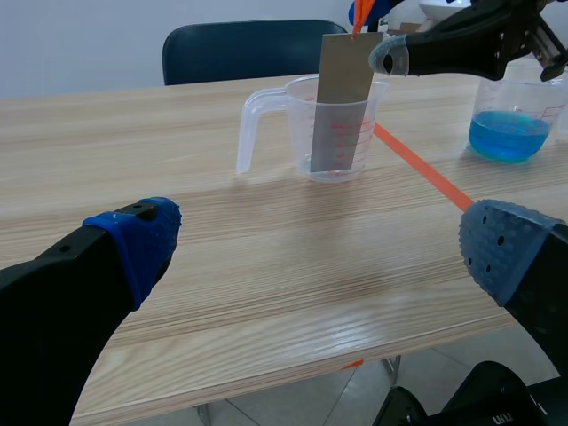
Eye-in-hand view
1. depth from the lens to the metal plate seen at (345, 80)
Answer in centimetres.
Roughly 27.9 centimetres.
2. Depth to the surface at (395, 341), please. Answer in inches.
Roughly 8.2 inches.
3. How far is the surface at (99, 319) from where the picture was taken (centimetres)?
Roughly 8.1 centimetres.
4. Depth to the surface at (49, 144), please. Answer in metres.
Roughly 0.443 metres.
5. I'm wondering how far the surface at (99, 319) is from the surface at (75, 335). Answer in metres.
Roughly 0.008 metres.
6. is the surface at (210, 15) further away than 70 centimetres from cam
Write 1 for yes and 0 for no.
1
